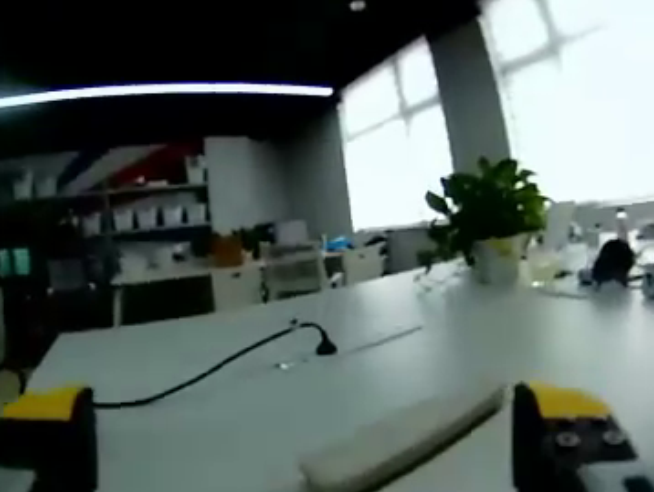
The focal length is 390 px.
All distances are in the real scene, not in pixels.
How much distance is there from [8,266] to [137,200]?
2.117 meters

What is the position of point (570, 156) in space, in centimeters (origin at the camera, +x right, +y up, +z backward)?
(169.9, 58.5, -220.8)

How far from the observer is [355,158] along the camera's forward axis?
441.8 cm

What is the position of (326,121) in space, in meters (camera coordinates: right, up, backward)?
(-0.003, 1.619, -4.824)

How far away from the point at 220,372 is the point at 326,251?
114.97 inches

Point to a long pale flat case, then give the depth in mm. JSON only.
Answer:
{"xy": [402, 441], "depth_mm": 300}

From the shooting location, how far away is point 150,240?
14.846ft

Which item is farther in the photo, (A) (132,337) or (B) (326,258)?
(B) (326,258)

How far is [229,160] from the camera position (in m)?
5.197

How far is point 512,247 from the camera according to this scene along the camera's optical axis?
0.963 metres

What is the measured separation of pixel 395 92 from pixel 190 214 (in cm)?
301.1

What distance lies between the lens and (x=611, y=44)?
1717 millimetres

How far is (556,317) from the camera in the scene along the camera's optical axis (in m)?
0.631

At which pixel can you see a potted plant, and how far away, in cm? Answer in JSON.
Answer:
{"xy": [486, 218], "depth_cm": 104.7}

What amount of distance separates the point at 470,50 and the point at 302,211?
3.365m

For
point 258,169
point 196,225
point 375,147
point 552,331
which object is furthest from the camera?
point 258,169

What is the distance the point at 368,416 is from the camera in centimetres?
41.1

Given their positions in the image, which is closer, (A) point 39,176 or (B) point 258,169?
(A) point 39,176

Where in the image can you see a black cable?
(207, 374)

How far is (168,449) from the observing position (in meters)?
0.350
